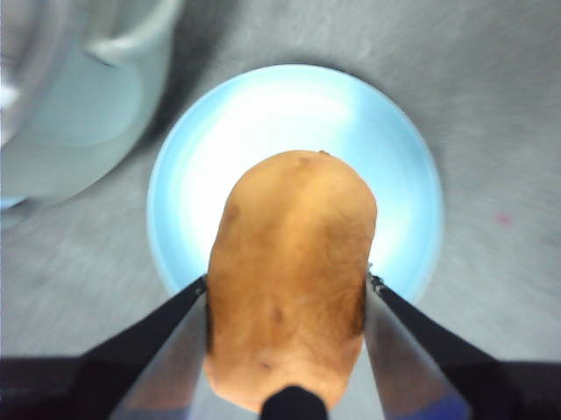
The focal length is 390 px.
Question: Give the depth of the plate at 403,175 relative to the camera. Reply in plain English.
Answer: About 28.9 centimeters from the camera.

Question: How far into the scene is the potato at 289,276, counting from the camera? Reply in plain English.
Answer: 10.7 centimeters, roughly.

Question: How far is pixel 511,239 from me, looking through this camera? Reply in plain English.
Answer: I'd estimate 29.7 centimeters.

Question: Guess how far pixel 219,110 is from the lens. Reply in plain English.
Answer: I'd estimate 27.9 centimeters.

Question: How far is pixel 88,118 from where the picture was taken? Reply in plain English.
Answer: Somewhere near 20.6 centimeters.

